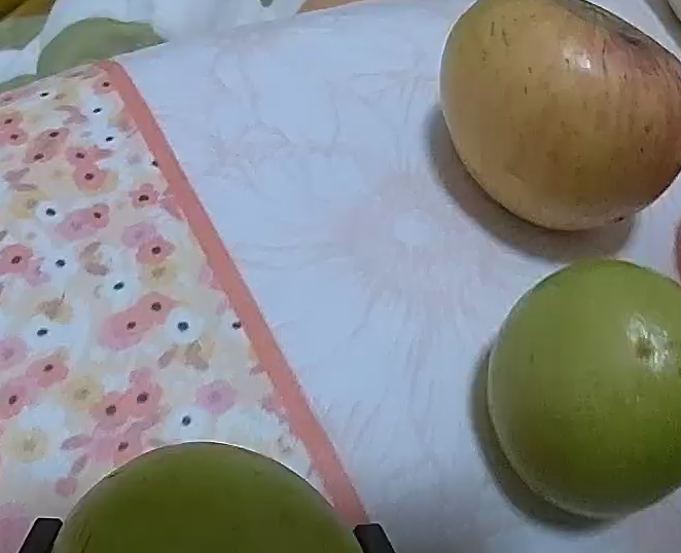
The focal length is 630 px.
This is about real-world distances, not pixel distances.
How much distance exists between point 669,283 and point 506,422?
45 millimetres

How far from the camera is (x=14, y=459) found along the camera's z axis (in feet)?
0.386

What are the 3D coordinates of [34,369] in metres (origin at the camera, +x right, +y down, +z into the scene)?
(-0.068, 0.020, 0.130)

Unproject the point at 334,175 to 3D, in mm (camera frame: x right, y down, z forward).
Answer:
(-1, -28, 177)

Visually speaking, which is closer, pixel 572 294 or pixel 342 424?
pixel 572 294

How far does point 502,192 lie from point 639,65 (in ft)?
0.168

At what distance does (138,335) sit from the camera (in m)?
0.140

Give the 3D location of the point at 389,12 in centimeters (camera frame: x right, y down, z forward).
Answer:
(2.2, -10.2, 23.1)

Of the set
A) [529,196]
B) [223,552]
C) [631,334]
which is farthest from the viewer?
[529,196]

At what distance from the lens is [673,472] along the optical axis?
11.0 centimetres

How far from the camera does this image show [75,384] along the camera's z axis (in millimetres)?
130

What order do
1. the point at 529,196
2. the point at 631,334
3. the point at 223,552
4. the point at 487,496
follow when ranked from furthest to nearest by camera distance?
the point at 529,196 → the point at 487,496 → the point at 631,334 → the point at 223,552

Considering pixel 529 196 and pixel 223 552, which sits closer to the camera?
pixel 223 552

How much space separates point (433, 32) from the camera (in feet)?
0.746

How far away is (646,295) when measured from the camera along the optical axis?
114 mm

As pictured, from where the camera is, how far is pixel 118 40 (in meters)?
0.400

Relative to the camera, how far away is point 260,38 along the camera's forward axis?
20.7 cm

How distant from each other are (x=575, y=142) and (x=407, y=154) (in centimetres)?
5.9

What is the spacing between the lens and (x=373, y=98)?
0.199 meters

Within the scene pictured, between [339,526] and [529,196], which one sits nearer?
[339,526]

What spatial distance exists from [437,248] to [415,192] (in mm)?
19

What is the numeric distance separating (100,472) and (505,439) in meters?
0.086
